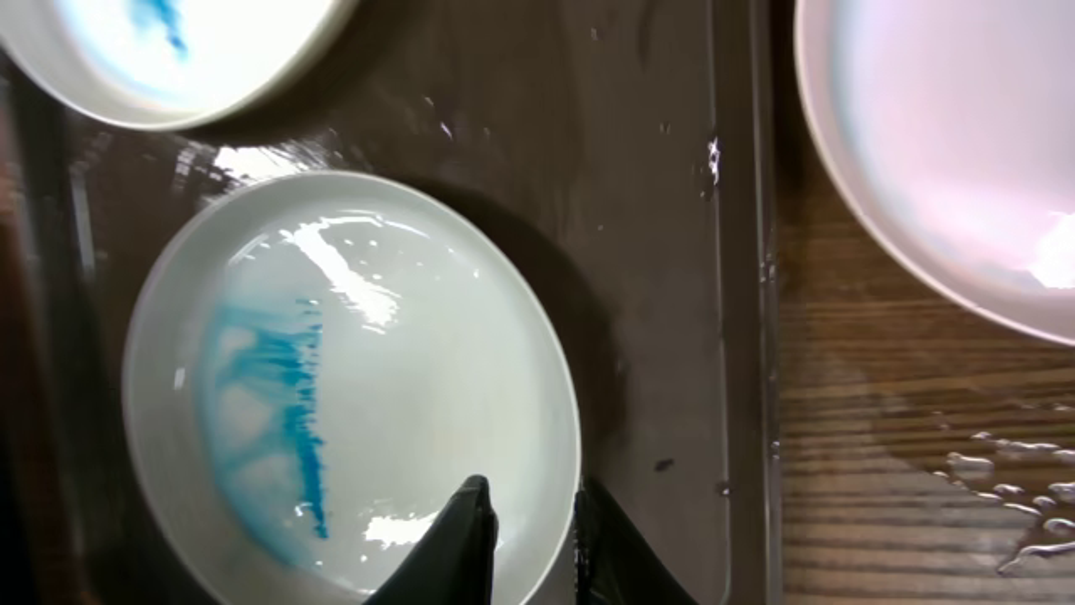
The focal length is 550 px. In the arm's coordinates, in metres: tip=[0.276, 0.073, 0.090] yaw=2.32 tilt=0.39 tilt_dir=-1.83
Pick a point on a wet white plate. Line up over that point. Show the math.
Wet white plate: pixel (938, 81)
Where the gripper would land: (593, 372)
Offset right in the image ≈ 0.099 m
Offset up in the image ≈ 0.093 m
Image right, in the arm's axes = (cos(yaw), sin(yaw)) = (cos(2.32), sin(2.32)) = (-0.681, 0.732)
Image up, in the arm's axes = (-sin(yaw), cos(yaw)) = (-0.732, -0.681)
Move = offset right × image right + offset up × image up = 0.099 × (-0.681, 0.732) + 0.093 × (-0.732, -0.681) = (-0.135, 0.009) m
New position = tip + move = (0.276, 0.073) + (-0.135, 0.009) = (0.141, 0.082) m
Length of the move = √((-0.135)² + 0.009²) = 0.135 m
Lined up already (within 0.02 m)? 0.135 ≥ 0.02, so no
